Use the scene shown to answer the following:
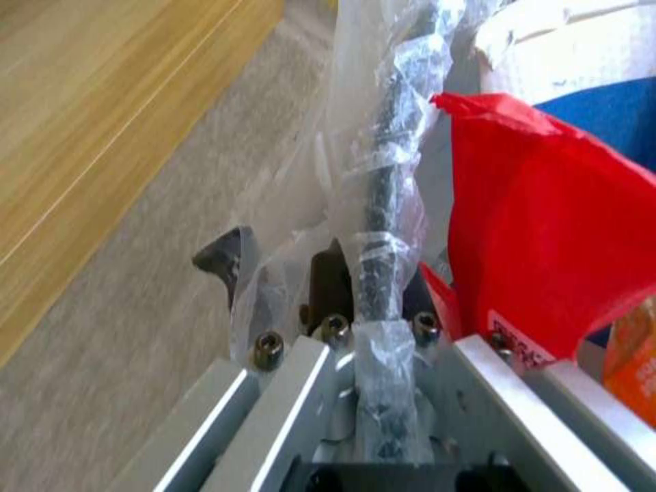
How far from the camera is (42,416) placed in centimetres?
31.9

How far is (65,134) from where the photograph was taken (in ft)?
1.053

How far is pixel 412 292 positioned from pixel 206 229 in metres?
0.349

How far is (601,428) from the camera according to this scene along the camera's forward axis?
2.59 inches

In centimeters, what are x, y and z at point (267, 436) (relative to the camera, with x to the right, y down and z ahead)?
(-1.2, 2.9, 6.7)

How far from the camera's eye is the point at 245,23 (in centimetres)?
46.2

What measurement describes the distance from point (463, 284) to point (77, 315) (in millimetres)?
395

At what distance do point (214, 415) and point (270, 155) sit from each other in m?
0.419

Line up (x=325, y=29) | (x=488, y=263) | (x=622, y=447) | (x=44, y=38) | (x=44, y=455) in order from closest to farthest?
(x=622, y=447), (x=488, y=263), (x=44, y=455), (x=44, y=38), (x=325, y=29)

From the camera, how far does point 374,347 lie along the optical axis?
94mm

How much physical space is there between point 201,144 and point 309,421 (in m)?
0.427

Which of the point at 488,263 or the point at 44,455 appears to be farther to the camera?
the point at 44,455

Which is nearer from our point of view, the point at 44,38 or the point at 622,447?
the point at 622,447

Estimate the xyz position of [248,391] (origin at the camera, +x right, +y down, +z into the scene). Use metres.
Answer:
(-0.020, 0.027, 0.083)

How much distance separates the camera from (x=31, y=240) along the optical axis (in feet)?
0.955

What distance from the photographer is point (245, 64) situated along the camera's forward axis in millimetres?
509

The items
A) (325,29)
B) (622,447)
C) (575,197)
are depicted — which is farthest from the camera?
(325,29)

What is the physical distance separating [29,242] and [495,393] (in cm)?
37.3

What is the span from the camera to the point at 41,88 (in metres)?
0.331

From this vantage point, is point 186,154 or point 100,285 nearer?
point 100,285

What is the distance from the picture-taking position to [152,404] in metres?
0.343

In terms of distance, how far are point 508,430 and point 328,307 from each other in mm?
60

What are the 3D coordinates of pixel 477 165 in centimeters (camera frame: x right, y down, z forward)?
(4.9, -2.0, 10.7)
